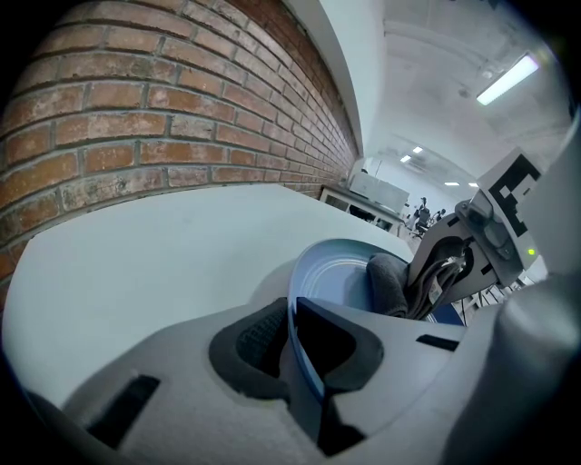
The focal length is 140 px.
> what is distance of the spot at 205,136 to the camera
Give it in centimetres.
27.5 centimetres.
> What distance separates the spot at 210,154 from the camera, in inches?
12.3 inches.
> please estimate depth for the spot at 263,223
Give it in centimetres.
26.3 centimetres.
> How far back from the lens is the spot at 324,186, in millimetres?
1280 millimetres.
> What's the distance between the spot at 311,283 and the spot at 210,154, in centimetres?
39.6 centimetres.
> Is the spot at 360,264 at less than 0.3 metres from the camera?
Yes.
